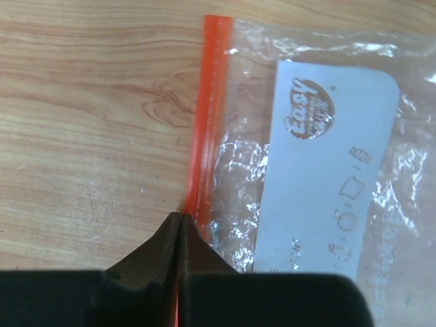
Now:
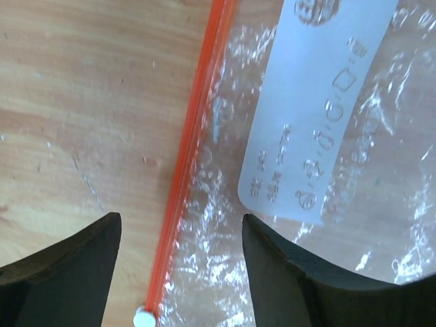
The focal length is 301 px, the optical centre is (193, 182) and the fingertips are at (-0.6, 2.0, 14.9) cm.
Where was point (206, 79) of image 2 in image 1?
[198, 200]
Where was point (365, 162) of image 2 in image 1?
[390, 269]
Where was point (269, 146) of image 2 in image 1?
[279, 264]
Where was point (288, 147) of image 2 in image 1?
[300, 264]
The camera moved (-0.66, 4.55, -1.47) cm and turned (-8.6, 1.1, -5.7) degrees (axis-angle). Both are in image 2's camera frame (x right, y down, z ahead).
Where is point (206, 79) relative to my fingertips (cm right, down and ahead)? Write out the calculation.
In image 1: (198, 200)
Lens distortion: small
With the camera's turn undone = (198, 200) rotated by (8.6, -1.1, 5.7) degrees = (193, 155)
Shift in y = 155 − 79 = 76 px
Pixels from centre = 155 − 182 = -27 px
Depth = (focal length × move down − pixels from centre × move ahead) ÷ shift = (301 × 4.55 − (-27) × (-1.47)) ÷ 76 = (1369.55 − 39.69) ÷ 76 = 1329.86 ÷ 76 = 17.5 cm
Right of the camera = (x − centre x) × depth ÷ focal length = (206 − 193) × 17.5 ÷ 301 = 0.8 cm
Down from the camera = (y − centre y) × depth ÷ focal length = (79 − 182) × 17.5 ÷ 301 = -6.0 cm
From the fingertips = (right, down, depth) − fingertips = (0.8, -6.0, 17.5) − (-0.6, 2.0, 14.9) = (1.4, -8.0, 2.6) cm
Between the fingers? no
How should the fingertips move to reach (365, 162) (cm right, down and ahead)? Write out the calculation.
In image 1: (390, 269)
Lens distortion: small
With the camera's turn undone = (390, 269) rotated by (8.6, -1.1, 5.7) degrees = (368, 239)
Shift in y = 239 − 162 = 77 px
Pixels from centre = 239 − 182 = 57 px
Depth = (focal length × move down − pixels from centre × move ahead) ÷ shift = (301 × 4.55 − 57 × (-1.47)) ÷ 77 = (1369.55 − (-83.79)) ÷ 77 = 1453.34 ÷ 77 = 18.9 cm
Right of the camera ≈ 11.0 cm
Down from the camera ≈ -1.3 cm
From the fingertips = (right, down, depth) − fingertips = (11.0, -1.3, 18.9) − (-0.6, 2.0, 14.9) = (11.6, -3.3, 4.0) cm
Between the fingers? no
